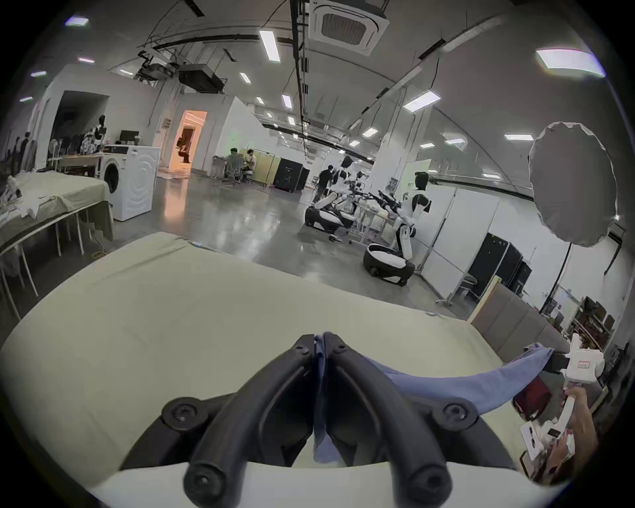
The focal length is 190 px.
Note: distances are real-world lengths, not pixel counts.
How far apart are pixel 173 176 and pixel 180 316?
593.5 cm

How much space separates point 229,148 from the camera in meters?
5.719

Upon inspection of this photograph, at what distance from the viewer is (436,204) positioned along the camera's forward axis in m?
3.116

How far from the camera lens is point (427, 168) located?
9.085 feet

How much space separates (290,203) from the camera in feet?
17.565

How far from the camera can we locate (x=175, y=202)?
246.7 centimetres

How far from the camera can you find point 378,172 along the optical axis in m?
5.221

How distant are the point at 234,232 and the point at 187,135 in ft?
20.680

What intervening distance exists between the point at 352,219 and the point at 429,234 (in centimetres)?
201.8

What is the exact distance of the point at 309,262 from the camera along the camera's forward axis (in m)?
2.245

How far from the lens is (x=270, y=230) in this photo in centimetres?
280.8

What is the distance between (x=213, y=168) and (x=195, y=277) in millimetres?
6486

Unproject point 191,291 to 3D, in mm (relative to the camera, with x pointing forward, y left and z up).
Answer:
(496, 395, -117)

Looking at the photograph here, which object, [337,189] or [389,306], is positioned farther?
[337,189]

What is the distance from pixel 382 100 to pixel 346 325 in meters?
6.883

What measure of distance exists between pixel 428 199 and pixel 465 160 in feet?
24.449

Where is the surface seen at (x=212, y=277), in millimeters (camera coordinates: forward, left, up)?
(603, 377, -84)

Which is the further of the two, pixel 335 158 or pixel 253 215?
pixel 335 158

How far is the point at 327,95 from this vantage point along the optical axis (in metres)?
6.109

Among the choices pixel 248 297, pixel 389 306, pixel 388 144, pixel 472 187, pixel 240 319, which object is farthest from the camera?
pixel 472 187

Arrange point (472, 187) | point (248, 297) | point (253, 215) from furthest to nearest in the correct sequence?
point (472, 187), point (253, 215), point (248, 297)

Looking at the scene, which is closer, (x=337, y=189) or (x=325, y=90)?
(x=337, y=189)

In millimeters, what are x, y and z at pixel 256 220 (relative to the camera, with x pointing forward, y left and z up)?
(3060, 1035, 587)
